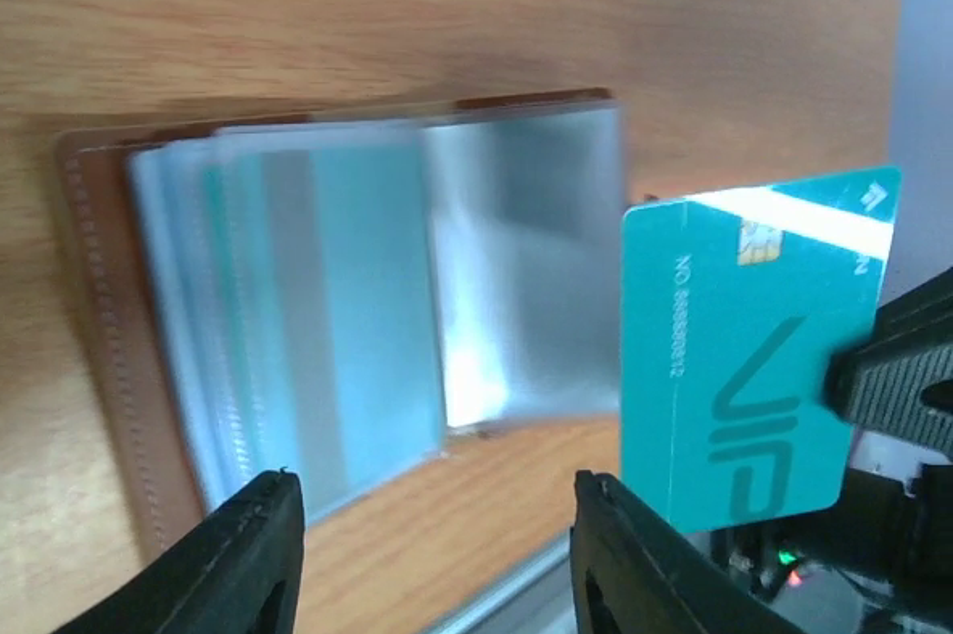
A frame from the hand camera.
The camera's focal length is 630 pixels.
If the wallet were nudged slightly to the right from the camera's view, would the wallet and the teal credit card seen at (754, 280) end up further apart or closer together?
Options: further apart | closer together
closer together
To switch this shot from landscape to portrait, suppose you rotate it a quarter turn to the left, counterclockwise. Would the teal credit card seen at (754, 280) then sit above or below the wallet?
Options: above | below
above
